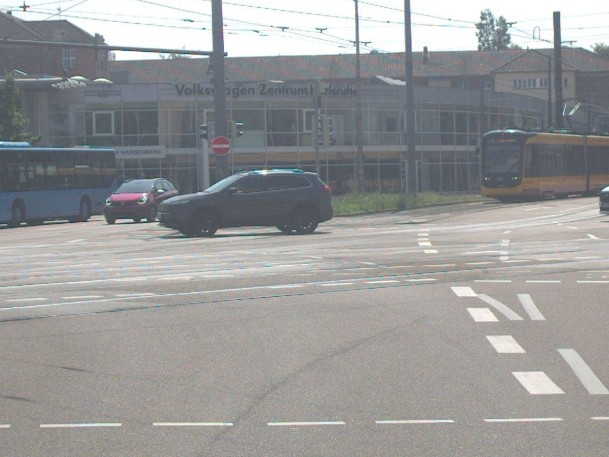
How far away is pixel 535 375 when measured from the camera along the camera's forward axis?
45.8ft

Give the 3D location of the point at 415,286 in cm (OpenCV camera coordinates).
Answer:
(145, 76, 2311)

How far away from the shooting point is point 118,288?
2402 cm

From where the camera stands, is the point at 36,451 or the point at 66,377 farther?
the point at 66,377

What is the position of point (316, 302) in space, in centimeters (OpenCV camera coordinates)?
(14, 86, 2060)

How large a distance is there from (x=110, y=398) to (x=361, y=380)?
2190 mm

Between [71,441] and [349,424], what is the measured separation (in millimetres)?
1830

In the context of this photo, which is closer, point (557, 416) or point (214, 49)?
point (557, 416)

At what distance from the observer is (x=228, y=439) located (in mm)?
10605

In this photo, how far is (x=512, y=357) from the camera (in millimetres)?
15434

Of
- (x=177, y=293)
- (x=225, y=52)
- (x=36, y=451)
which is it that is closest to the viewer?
(x=36, y=451)

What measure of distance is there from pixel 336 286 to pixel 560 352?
757 cm

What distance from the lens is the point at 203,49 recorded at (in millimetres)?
55826

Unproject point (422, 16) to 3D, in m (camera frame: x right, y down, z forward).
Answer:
(5.15, -9.15, 76.75)

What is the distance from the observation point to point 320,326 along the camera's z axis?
17916 millimetres

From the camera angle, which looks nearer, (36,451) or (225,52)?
(36,451)

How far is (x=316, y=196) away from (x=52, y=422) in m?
35.1

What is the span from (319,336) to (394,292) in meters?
5.02

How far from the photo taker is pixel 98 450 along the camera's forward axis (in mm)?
10131

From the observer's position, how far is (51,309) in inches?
790

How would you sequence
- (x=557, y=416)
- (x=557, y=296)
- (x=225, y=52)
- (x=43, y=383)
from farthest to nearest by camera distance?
(x=225, y=52)
(x=557, y=296)
(x=43, y=383)
(x=557, y=416)

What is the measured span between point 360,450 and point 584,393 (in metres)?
3.12

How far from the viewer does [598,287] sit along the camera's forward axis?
2274cm
